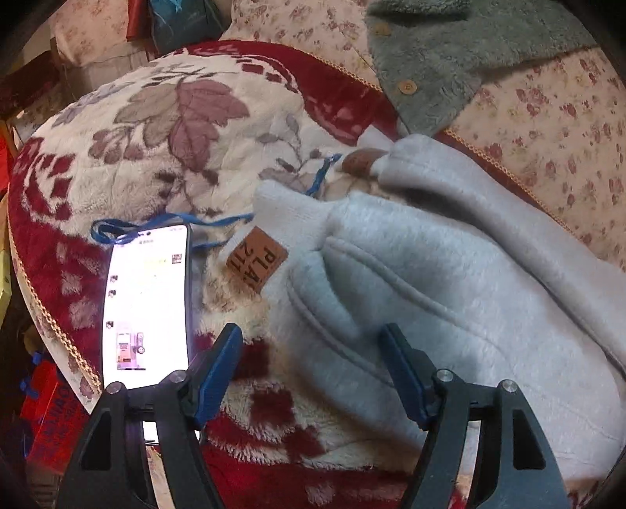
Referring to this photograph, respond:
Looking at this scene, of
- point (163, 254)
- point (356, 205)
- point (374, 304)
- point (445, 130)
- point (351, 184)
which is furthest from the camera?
point (445, 130)

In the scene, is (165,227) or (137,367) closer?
(137,367)

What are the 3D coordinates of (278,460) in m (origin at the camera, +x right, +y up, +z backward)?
(-0.018, -0.108, -0.098)

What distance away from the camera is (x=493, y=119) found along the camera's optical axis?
0.791 ft

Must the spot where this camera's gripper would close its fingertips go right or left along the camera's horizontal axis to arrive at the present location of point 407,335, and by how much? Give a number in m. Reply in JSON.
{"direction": "right", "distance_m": 0.047}

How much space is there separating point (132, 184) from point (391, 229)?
0.208m

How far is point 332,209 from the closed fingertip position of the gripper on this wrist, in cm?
6.6

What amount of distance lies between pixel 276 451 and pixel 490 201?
23.1 centimetres

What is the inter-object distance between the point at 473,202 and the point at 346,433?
0.185m

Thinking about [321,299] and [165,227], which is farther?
[165,227]

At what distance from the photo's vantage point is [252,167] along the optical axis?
237mm

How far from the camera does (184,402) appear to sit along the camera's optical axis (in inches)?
2.42

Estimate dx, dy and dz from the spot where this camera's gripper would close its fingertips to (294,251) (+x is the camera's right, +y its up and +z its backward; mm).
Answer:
(-10, 41, -7)

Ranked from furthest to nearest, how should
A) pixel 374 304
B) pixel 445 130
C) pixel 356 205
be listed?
pixel 445 130, pixel 356 205, pixel 374 304

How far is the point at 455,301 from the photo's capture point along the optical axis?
0.359 ft

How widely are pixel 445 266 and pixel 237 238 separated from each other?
13.2 cm

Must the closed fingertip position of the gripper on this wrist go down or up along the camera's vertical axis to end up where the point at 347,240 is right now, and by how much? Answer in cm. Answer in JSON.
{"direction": "up", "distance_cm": 4.6}

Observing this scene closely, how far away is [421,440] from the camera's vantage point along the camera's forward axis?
8.2 centimetres

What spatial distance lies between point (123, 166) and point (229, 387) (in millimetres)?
202

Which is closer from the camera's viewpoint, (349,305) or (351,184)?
(349,305)

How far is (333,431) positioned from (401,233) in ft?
0.377

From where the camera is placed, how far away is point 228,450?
3.87 inches

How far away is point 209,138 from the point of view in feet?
0.672

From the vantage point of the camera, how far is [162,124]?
175 millimetres

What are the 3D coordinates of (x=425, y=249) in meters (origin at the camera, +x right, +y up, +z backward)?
(0.061, 0.007, -0.120)

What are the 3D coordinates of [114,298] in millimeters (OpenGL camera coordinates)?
(-144, -26, -130)

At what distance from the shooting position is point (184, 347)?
0.126 meters
